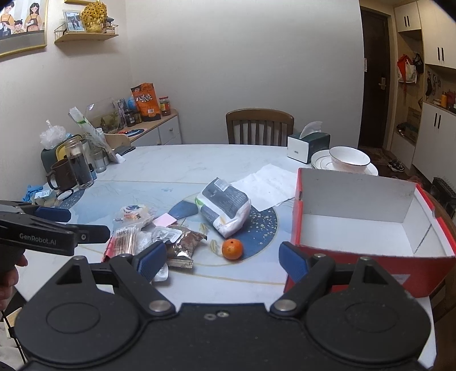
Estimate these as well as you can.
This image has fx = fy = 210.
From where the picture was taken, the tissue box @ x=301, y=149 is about 628 millimetres away.
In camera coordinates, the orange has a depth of 343 millimetres.
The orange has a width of 36 millimetres.
